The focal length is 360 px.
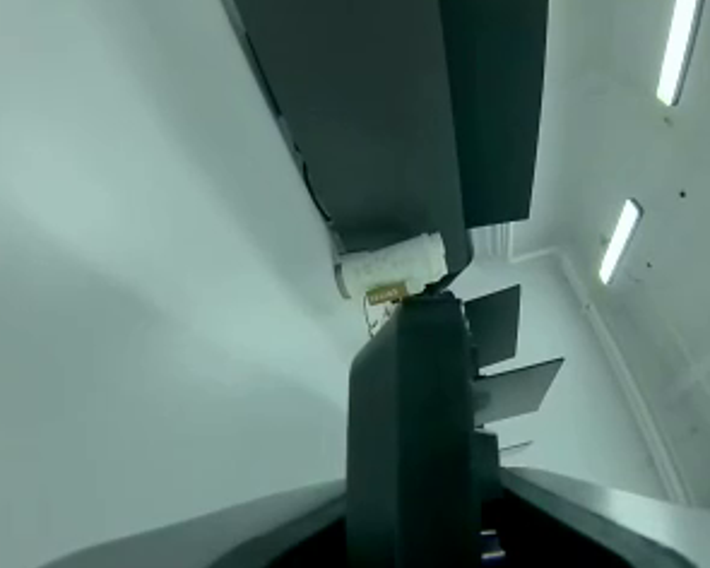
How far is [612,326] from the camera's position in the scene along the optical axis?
3730mm

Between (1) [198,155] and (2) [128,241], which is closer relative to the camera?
(2) [128,241]

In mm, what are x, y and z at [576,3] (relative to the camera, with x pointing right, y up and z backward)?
(1811, 2524, -2357)

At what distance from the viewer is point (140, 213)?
20.6 cm

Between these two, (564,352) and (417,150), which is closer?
(417,150)

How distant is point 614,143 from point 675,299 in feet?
5.953

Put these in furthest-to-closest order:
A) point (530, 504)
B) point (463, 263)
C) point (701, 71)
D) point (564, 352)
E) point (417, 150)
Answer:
point (564, 352)
point (701, 71)
point (463, 263)
point (417, 150)
point (530, 504)

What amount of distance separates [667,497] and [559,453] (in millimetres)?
1363

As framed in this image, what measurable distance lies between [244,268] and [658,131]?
150.20 inches

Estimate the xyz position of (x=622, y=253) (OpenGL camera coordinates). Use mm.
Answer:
(2713, 337, -3094)

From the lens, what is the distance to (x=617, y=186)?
130.23 inches

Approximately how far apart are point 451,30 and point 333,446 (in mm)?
638

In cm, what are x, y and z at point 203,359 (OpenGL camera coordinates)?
(-9.8, -4.7, -22.9)

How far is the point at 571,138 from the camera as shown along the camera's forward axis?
3.413m

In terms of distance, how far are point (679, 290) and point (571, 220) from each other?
1.874 m

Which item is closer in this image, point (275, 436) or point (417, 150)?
point (275, 436)

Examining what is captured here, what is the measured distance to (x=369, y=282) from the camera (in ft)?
2.046

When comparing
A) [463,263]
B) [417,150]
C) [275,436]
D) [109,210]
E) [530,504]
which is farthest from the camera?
[463,263]

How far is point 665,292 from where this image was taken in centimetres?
300.4

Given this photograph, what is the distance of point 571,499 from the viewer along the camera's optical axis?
0.242 feet

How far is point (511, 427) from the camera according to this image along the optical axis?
3465mm

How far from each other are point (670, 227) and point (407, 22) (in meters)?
3.794

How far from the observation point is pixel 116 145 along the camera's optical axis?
0.636ft
